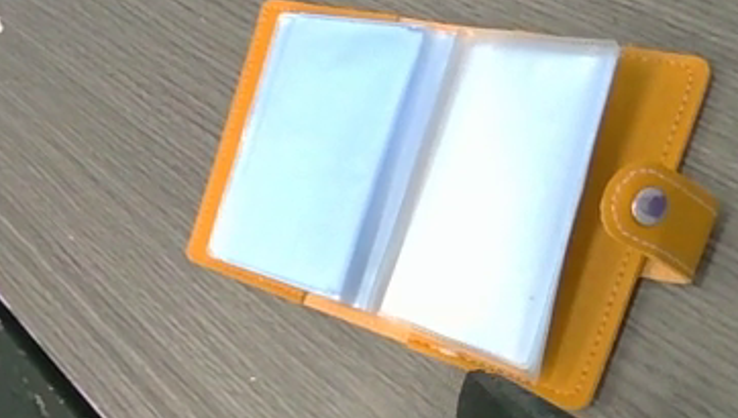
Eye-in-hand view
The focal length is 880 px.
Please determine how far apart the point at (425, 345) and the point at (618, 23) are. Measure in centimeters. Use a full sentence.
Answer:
The distance from the point at (425, 345) to the point at (618, 23) is 11.2cm.
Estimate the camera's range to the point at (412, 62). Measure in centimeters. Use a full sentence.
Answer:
The depth of the point at (412, 62) is 29.9cm.
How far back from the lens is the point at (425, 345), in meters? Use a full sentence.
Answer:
The distance from the camera to the point at (425, 345) is 0.280m.
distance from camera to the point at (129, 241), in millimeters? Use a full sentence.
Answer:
The distance between the lens and the point at (129, 241) is 356mm.
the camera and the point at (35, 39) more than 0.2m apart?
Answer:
yes
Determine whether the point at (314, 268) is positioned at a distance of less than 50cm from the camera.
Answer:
yes
